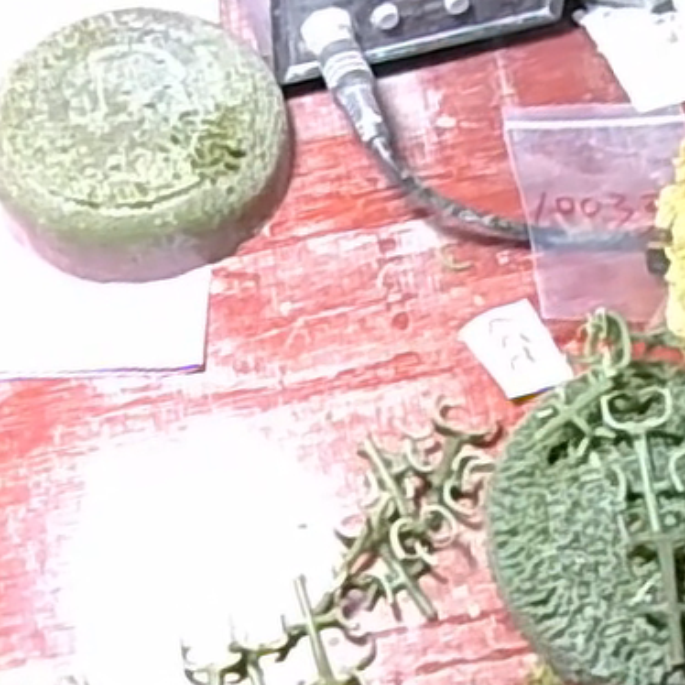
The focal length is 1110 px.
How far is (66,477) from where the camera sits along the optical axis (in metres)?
0.357

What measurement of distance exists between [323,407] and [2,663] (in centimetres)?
12.3

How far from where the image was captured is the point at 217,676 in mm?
325

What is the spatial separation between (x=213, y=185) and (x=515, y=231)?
4.16 inches

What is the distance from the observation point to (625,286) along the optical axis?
15.14 inches

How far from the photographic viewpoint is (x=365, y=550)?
0.343 meters

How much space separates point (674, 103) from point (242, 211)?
0.574 feet

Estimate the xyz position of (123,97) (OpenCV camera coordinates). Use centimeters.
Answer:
(-7.6, -8.5, 38.4)

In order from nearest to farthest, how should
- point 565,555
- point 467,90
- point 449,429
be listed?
point 565,555, point 449,429, point 467,90

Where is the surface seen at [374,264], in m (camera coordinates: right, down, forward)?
(0.011, -0.028, 0.394)

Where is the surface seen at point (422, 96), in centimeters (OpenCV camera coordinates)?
(3.1, -9.7, 43.1)

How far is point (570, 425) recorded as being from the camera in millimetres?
334

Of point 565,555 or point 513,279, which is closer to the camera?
point 565,555

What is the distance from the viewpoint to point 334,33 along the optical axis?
0.396 metres

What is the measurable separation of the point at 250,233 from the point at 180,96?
0.176 feet

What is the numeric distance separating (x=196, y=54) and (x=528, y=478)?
189 millimetres

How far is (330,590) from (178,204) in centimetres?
13.5

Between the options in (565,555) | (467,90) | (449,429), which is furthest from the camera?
(467,90)

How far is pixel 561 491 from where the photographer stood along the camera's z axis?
330 millimetres

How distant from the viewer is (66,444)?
362 mm

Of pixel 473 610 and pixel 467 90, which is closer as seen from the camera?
pixel 473 610

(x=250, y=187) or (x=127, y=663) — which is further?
(x=250, y=187)

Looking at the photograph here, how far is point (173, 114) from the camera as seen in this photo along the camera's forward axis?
1.249 feet
